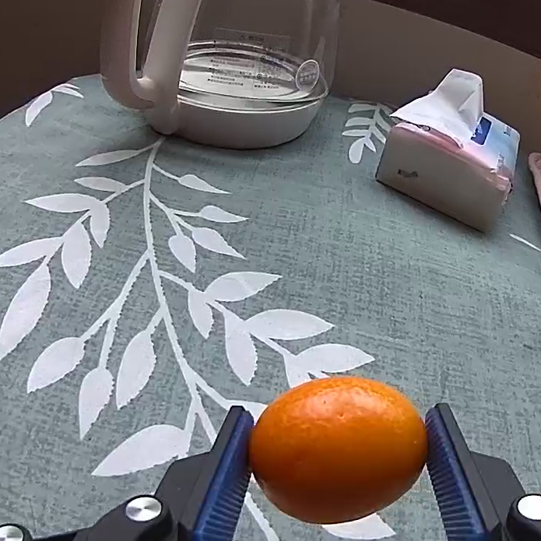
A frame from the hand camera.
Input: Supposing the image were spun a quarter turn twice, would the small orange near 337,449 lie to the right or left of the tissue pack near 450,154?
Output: Right.
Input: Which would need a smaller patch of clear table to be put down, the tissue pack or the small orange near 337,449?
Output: The small orange.
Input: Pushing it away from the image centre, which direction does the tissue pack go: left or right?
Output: Right.
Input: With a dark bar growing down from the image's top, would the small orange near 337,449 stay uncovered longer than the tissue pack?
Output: Yes.
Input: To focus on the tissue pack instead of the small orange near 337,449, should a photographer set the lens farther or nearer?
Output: Farther.
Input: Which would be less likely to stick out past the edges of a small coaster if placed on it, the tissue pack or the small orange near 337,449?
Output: The small orange.
